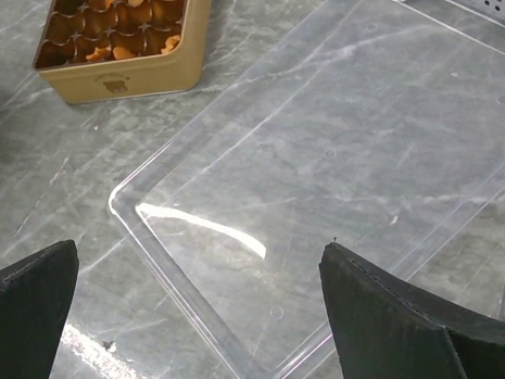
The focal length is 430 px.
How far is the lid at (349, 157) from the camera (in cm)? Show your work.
Physical size ≈ 38.8 cm
Edge pixels: (182, 308), (498, 24)
Apparent size = √((498 - 182)² + (308 - 24)²) = 425 px
Depth = focal length · physical size / apparent size = 430 · 38.8 / 425 = 39.3 cm
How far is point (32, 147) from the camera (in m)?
0.507
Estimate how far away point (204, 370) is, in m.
0.342
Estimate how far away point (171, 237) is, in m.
0.402
